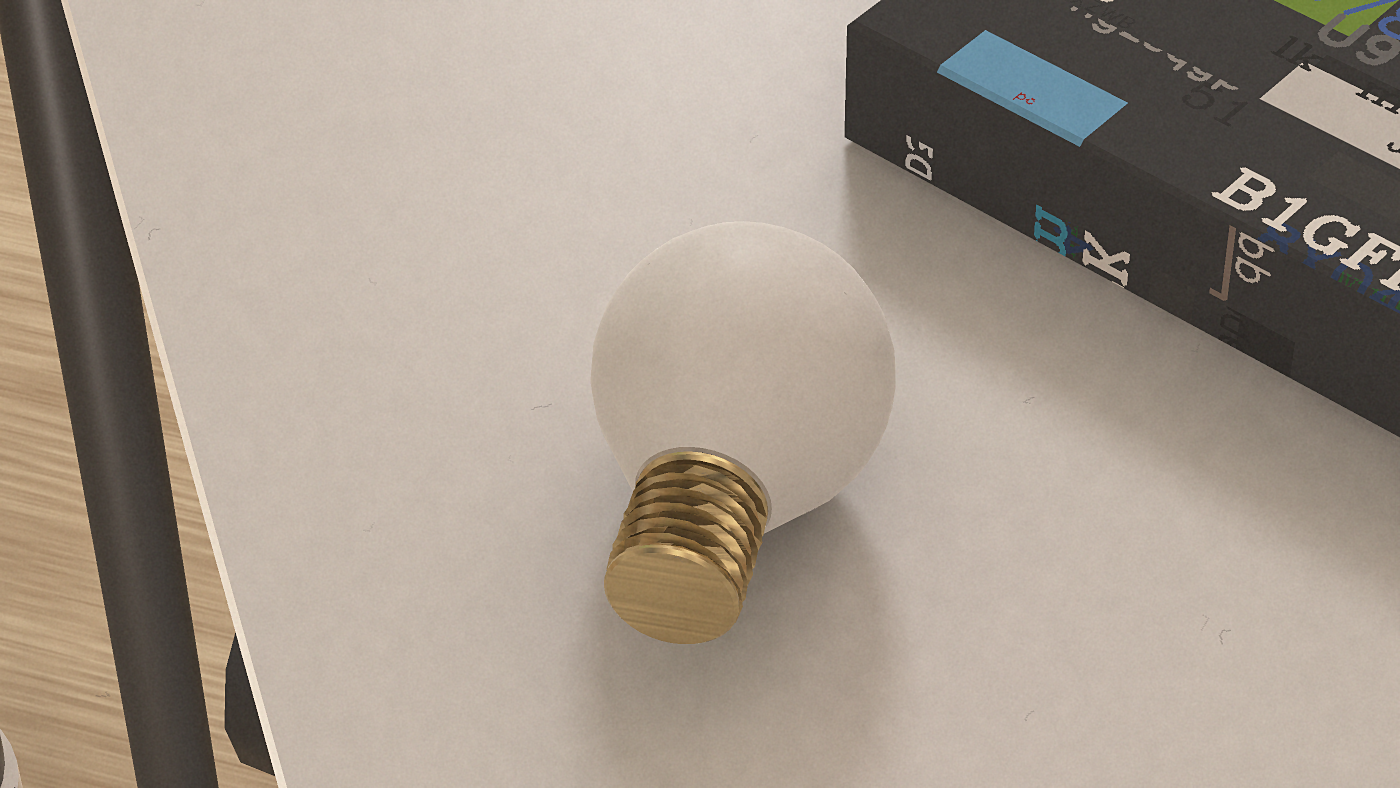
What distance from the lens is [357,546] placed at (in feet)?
1.510

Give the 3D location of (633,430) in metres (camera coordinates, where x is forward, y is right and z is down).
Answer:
(0.440, -0.008, 0.004)

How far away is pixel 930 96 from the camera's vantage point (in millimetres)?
498

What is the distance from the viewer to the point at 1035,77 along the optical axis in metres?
0.492

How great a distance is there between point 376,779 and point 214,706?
846 mm

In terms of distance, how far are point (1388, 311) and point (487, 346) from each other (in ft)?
0.389

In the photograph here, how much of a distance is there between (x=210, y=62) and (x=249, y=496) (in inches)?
3.52

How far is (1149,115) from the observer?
48.6cm

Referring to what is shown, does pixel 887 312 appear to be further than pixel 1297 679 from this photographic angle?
Yes

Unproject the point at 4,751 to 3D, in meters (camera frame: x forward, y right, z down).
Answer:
(1.115, -0.213, 0.109)

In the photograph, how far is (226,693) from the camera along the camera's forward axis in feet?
3.604

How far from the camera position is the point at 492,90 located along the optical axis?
0.525 m

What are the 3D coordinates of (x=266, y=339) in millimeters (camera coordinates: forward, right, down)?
(488, -58, -7)

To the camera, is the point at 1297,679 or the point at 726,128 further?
the point at 726,128

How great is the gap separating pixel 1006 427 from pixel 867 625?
40mm

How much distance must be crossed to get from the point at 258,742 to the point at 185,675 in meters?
0.384

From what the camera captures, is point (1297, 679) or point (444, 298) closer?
point (1297, 679)

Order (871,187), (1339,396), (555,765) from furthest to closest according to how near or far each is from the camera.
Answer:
(871,187) → (1339,396) → (555,765)

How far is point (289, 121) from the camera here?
1.708ft

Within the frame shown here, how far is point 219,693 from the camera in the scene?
1.271 metres

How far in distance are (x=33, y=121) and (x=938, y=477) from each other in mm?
218

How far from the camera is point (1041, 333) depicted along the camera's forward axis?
487mm

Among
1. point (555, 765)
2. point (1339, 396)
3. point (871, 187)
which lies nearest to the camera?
point (555, 765)
